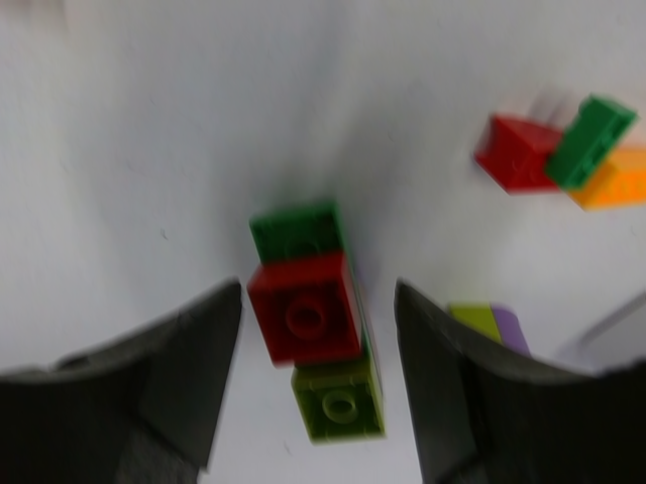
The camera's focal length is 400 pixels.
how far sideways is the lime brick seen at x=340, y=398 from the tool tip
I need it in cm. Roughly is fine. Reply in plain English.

1 centimeter right, more or less.

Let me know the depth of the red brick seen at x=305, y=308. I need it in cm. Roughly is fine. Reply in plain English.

14 centimeters or so.

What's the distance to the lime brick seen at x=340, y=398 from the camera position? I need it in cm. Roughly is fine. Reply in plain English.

About 16 centimeters.

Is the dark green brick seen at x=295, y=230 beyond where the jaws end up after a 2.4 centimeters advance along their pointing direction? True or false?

false

